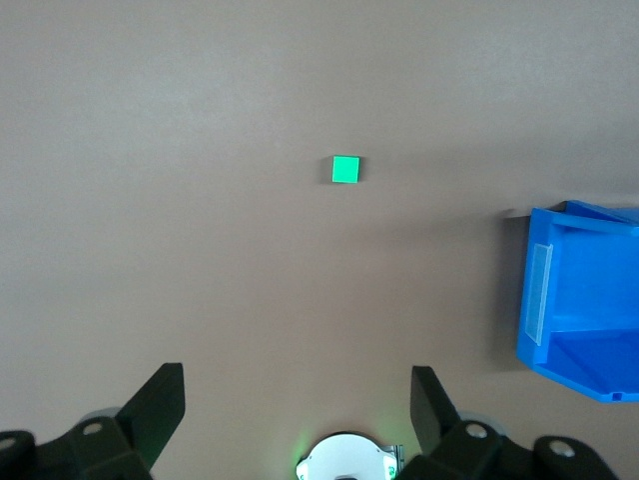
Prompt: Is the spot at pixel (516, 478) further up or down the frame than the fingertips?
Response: Down.

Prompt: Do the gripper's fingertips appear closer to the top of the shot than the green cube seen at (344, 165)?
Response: No.

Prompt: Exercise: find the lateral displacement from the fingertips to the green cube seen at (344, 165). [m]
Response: Right 0.042 m.

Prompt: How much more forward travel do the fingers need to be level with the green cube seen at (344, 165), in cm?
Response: 40.7 cm.

